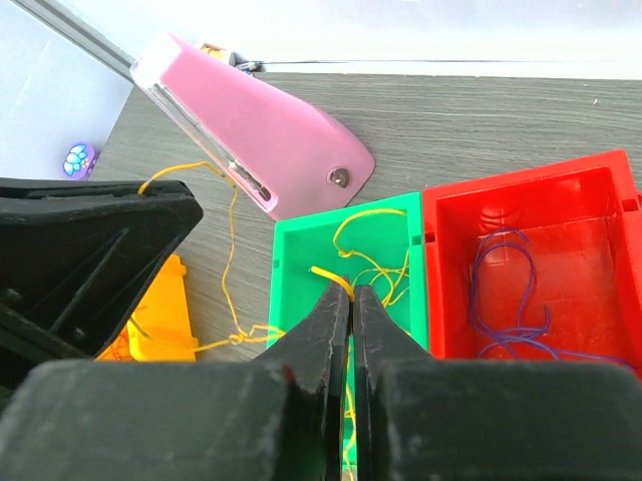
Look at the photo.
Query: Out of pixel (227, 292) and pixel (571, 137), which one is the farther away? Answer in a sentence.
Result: It's pixel (227, 292).
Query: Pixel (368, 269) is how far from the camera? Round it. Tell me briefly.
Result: Close to 36cm.
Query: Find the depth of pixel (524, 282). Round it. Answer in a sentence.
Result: Its depth is about 30cm.
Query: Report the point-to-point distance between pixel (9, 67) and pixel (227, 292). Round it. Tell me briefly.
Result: ~49cm
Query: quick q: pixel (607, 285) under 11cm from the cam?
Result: No
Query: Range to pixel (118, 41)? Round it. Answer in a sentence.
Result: Pixel (118, 41) sits about 70cm away.
